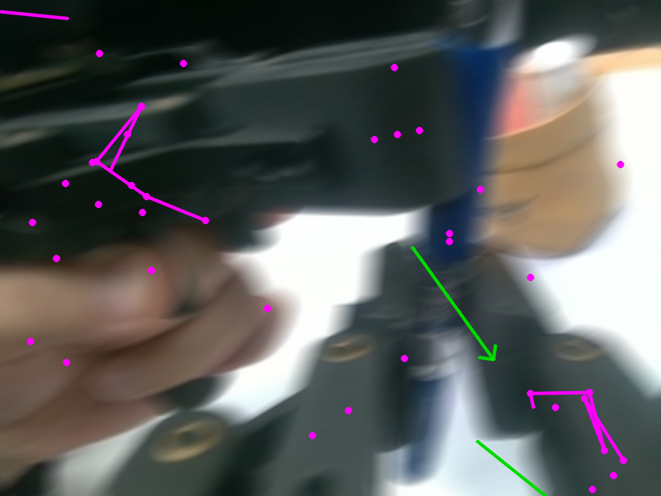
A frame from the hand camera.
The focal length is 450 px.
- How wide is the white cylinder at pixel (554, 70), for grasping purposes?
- 2.4 centimeters
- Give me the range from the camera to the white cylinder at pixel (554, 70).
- 19.3 centimeters
